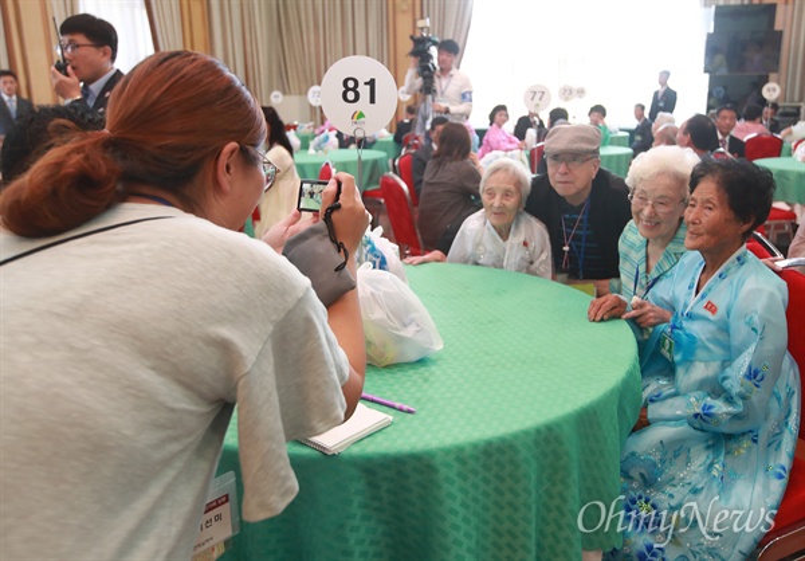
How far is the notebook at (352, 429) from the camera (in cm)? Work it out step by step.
Edges: (301, 441), (392, 417)
Real size ≈ 17.0 cm
Size in pixels = sqrt((392 - 301)^2 + (441 - 417)^2) = 94 px
Focal length ≈ 690 px
Distance from the camera = focal length * real size / size in pixels = 690 * 17.0 / 94 = 124.8 cm
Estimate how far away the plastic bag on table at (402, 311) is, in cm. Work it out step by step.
Edges: (382, 270), (382, 367)
Real size ≈ 22.3 cm
Size in pixels = 367 - 270 = 97 px
Distance from the camera = focal length * real size / size in pixels = 690 * 22.3 / 97 = 158.6 cm
